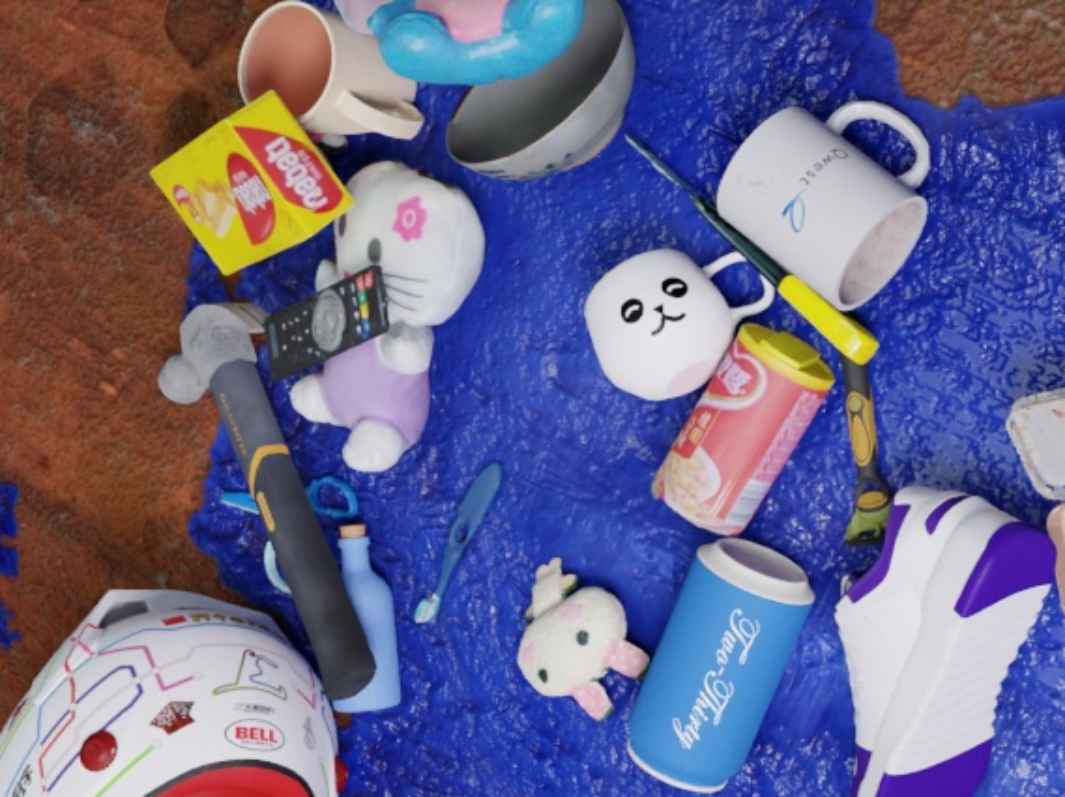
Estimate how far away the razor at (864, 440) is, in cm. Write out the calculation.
Edges: (863, 363), (869, 547)
Physical size across the view ≈ 11.4 cm
Apparent size = sqrt((869 - 863)^2 + (547 - 363)^2) = 184 px
Focal length ≈ 1720 px
Distance = focal length * physical size / apparent size = 1720 * 11.4 / 184 = 106.6 cm
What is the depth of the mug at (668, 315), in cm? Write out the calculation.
Edges: (584, 301), (773, 300)
Physical size across the view ≈ 12.0 cm
Apparent size = sqrt((773 - 584)^2 + (301 - 300)^2) = 189 px
Distance = focal length * physical size / apparent size = 1720 * 12.0 / 189 = 109.2 cm
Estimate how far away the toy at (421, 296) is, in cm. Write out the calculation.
Edges: (445, 184), (347, 465)
Physical size across the view ≈ 20.4 cm
Apparent size = sqrt((445 - 347)^2 + (465 - 184)^2) = 298 px
Distance = focal length * physical size / apparent size = 1720 * 20.4 / 298 = 117.7 cm
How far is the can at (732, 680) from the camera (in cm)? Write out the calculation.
Edges: (767, 546), (668, 784)
Physical size across the view ≈ 16.2 cm
Apparent size = sqrt((767 - 668)^2 + (784 - 546)^2) = 258 px
Distance = focal length * physical size / apparent size = 1720 * 16.2 / 258 = 108.0 cm
